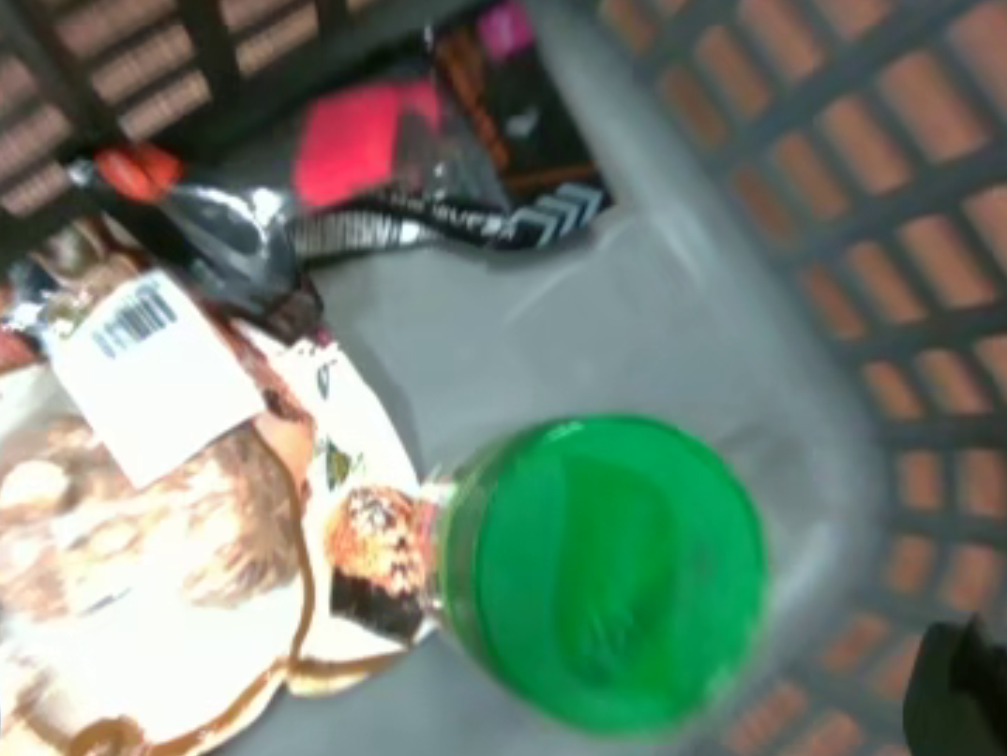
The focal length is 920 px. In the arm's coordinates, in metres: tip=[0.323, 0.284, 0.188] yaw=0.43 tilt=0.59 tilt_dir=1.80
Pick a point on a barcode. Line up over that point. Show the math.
Barcode: at (144, 318)
Spot straight below the gripper: (375, 547)
Gap right in the image ≈ -0.061 m
Gap up in the image ≈ 0.059 m
Image right, in the arm's axes = (cos(yaw), sin(yaw)) = (cos(0.43), sin(0.43)) = (0.909, 0.417)
Image up, in the arm's axes = (-sin(yaw), cos(yaw)) = (-0.417, 0.909)
Move = gap right * image right + gap up * image up = -0.061 * (0.909, 0.417) + 0.059 * (-0.417, 0.909) = (-0.080, 0.028) m
Goal = tip + move = (0.323, 0.284) + (-0.080, 0.028) = (0.243, 0.312) m
Length of the move = sqrt((-0.080)^2 + 0.028^2) = 0.085 m
Lined up already (within 0.02 m)? 0.085 >= 0.02, so no
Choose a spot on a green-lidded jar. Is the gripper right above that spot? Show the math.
Green-lidded jar: at (600, 546)
Spot straight below the gripper: (375, 547)
Gap right in the image ≈ 0.042 m
Gap up in the image ≈ 0.006 m
Image right, in the arm's axes = (cos(yaw), sin(yaw)) = (cos(0.43), sin(0.43)) = (0.909, 0.417)
Image up, in the arm's axes = (-sin(yaw), cos(yaw)) = (-0.417, 0.909)
Move = gap right * image right + gap up * image up = 0.042 * (0.909, 0.417) + 0.006 * (-0.417, 0.909) = (0.036, 0.023) m
Goal = tip + move = (0.323, 0.284) + (0.036, 0.023) = (0.359, 0.307) m
Length of the move = sqrt(0.036^2 + 0.023^2) = 0.043 m
Lined up (within 0.02 m)? 0.043 >= 0.02, so no
